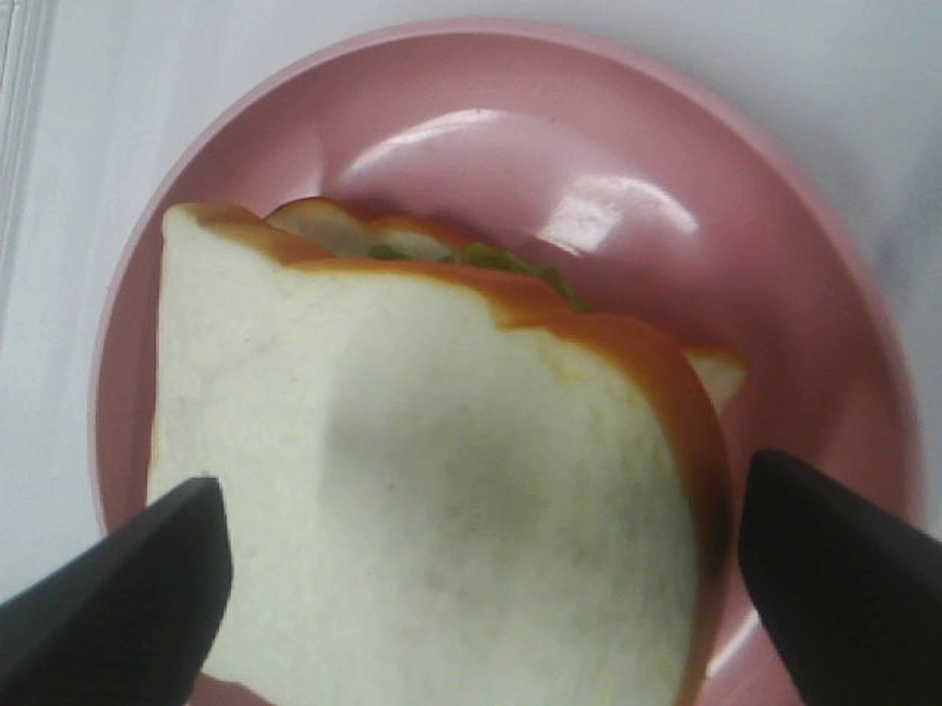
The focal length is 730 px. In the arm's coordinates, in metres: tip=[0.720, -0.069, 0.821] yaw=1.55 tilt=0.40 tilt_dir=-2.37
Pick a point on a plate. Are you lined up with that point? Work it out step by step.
Plate: pixel (545, 138)
Spot straight below the gripper: (551, 416)
Error right in the image ≈ 0.000 m
Error up in the image ≈ 0.072 m
Image right, in the arm's axes = (cos(yaw), sin(yaw)) = (cos(1.55), sin(1.55)) = (0.021, 1.000)
Image up, in the arm's axes = (-sin(yaw), cos(yaw)) = (-1.000, 0.021)
Move = error right × image right + error up × image up = 0.000 × (0.021, 1.000) + 0.072 × (-1.000, 0.021) = (-0.072, 0.002) m
New position = tip + move = (0.720, -0.069) + (-0.072, 0.002) = (0.648, -0.067) m
Distance to move = √((-0.072)² + 0.002²) = 0.072 m
Lined up (within 0.02 m)? 0.072 ≥ 0.02, so no
